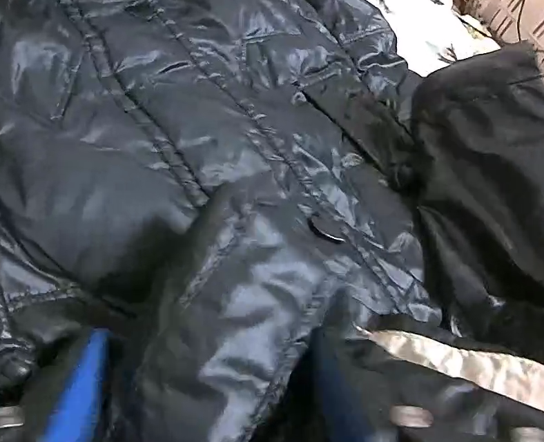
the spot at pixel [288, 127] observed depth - 21.5cm
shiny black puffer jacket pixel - [47, 94]
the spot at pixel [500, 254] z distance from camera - 18.0cm
